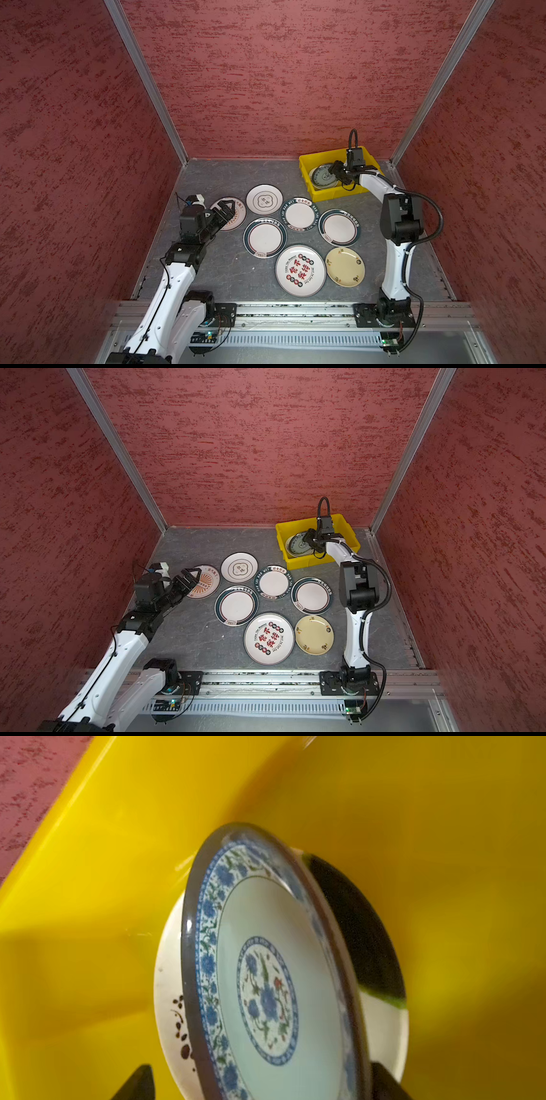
| left/right shift for the pale plate at 169,980 | left: 5cm |
